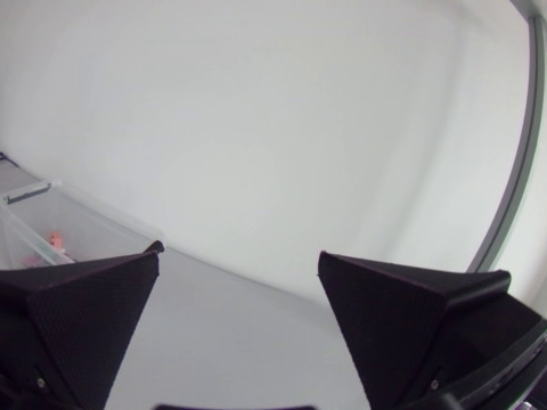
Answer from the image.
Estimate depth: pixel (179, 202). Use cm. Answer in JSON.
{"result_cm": 67.2}
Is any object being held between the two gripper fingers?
No, nothing is held.
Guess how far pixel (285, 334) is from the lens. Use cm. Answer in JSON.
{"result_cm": 57.3}
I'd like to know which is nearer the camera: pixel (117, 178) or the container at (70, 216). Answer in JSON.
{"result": "container at (70, 216)"}
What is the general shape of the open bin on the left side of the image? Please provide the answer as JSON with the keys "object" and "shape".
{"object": "open bin", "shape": "rectangular"}
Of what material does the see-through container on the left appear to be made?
Clear plastic
